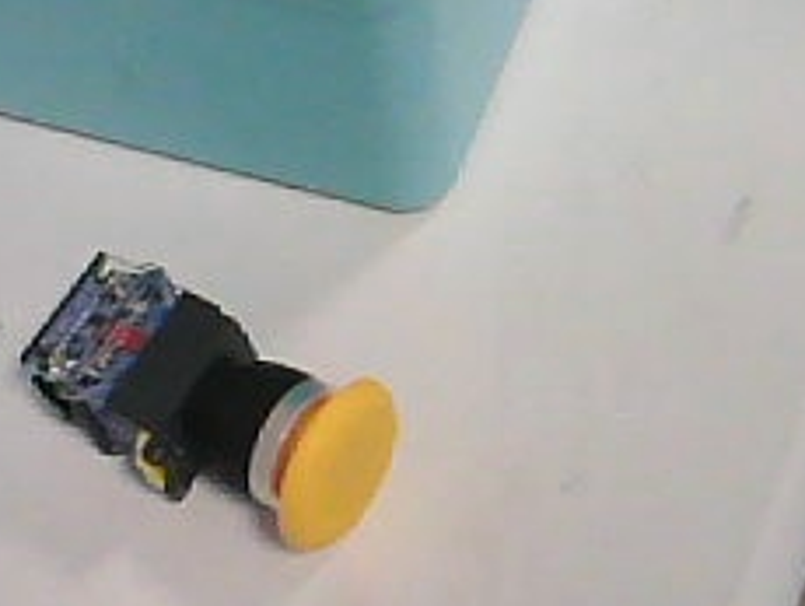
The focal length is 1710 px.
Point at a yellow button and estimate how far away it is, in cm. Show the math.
Position in the image: (348, 436)
Edge pixels: (294, 543), (374, 383)
Apparent size = sqrt((374 - 294)**2 + (543 - 383)**2) = 179 px
Real size ~ 3.5 cm
Depth = focal length * real size / apparent size = 1710 * 3.5 / 179 = 33.4 cm
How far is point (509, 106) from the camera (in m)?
0.403
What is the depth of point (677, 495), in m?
0.353
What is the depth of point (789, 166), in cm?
38.3
